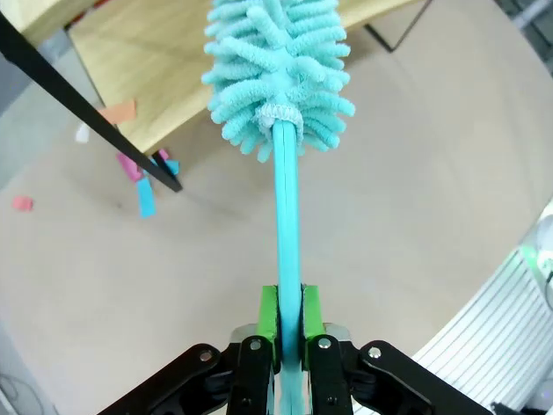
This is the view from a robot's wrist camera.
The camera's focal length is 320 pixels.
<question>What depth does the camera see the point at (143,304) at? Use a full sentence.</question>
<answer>The point at (143,304) has a depth from the camera of 395 mm.</answer>
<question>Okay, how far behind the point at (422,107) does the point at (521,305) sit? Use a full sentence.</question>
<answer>From the camera, the point at (521,305) is more distant than the point at (422,107) by 118 mm.</answer>
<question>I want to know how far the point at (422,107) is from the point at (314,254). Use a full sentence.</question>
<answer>The segment joining the point at (422,107) and the point at (314,254) has a length of 290 mm.</answer>
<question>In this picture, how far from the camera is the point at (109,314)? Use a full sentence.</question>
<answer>Along the camera's viewing axis, the point at (109,314) is 389 mm out.</answer>
